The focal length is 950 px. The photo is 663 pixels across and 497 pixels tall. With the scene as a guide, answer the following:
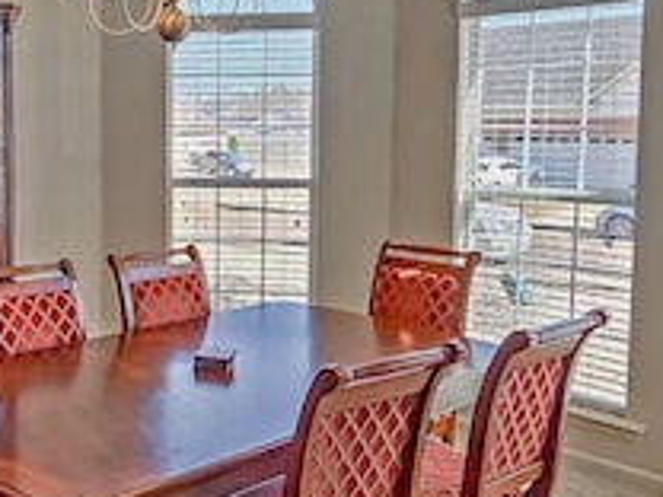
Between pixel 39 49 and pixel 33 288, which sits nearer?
pixel 33 288

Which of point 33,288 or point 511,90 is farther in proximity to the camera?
point 511,90

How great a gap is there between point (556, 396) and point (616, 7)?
6.52 ft

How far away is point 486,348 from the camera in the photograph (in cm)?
341

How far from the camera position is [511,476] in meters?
2.81

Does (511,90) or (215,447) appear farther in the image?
(511,90)

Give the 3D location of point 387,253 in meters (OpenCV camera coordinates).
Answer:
(0.19, 0.01, 3.89)

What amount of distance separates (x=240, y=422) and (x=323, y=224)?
258 centimetres

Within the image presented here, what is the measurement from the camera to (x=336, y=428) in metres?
2.12

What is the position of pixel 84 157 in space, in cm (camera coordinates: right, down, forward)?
(-125, -46, 471)

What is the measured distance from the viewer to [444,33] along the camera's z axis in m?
4.62

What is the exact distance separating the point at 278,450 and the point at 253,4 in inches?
121

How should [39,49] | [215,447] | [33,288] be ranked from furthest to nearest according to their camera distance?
[39,49] → [33,288] → [215,447]

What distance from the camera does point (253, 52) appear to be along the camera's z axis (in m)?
4.86

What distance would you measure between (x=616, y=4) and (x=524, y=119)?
0.61 meters

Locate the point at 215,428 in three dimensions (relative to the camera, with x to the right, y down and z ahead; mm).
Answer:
(-288, 435, 2342)

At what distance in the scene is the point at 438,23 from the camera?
15.2 feet

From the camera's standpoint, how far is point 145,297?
11.4 feet

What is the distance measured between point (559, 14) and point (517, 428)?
88.3 inches

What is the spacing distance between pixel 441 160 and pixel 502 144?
0.91ft

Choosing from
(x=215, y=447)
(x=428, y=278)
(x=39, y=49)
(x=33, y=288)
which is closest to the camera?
(x=215, y=447)

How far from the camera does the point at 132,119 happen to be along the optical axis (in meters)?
4.78

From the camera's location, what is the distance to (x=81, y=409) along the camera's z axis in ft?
7.92
